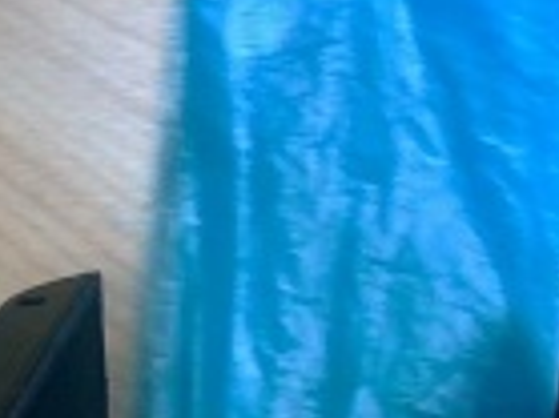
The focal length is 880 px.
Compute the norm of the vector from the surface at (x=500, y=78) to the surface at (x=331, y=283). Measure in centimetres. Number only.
3.9

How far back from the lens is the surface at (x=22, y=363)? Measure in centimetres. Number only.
7.3

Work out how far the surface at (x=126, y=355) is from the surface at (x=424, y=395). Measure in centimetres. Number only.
3.8

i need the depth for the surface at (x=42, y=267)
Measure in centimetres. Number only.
11.4

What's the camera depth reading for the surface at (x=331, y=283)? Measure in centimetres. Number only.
11.5

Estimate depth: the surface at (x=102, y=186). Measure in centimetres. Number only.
11.9

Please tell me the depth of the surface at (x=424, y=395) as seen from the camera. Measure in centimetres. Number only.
10.9

